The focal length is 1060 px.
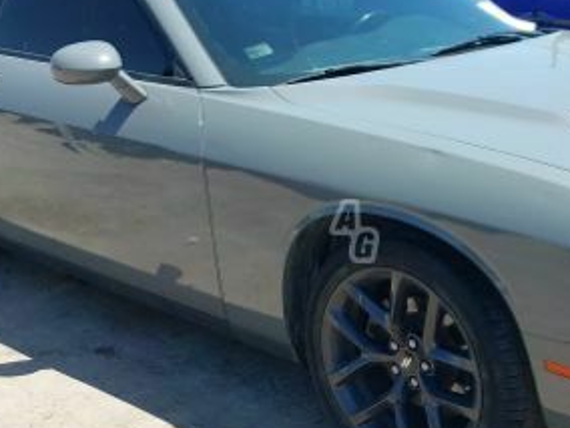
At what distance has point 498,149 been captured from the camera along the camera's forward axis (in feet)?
8.52

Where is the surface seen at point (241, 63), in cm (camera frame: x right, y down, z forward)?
(-13, -46, 329)

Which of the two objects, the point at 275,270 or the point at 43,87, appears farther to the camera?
the point at 43,87

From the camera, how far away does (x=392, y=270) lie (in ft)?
8.96

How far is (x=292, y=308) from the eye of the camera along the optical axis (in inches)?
122

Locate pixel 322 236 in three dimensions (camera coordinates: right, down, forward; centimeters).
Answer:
(10, 6, 292)

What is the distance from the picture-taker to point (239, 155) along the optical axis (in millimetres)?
3067

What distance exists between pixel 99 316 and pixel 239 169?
4.83ft

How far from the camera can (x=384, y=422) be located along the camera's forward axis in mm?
2990

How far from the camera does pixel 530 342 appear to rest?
245cm

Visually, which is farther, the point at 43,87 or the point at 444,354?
the point at 43,87

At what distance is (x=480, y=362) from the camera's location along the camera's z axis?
8.44 feet

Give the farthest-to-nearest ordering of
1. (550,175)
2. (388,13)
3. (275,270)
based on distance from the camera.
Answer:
(388,13) > (275,270) > (550,175)

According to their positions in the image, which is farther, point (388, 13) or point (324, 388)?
point (388, 13)

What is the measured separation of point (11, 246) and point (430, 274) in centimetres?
228

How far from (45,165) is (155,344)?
0.77 meters

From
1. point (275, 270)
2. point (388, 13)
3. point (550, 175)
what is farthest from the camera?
point (388, 13)

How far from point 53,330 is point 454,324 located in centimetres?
203

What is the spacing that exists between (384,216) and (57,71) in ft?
4.01

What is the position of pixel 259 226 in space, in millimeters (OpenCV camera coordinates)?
(-70, 35, 3052)

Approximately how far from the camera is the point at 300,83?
126 inches

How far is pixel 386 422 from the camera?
2988 millimetres

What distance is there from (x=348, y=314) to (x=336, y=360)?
0.16 metres
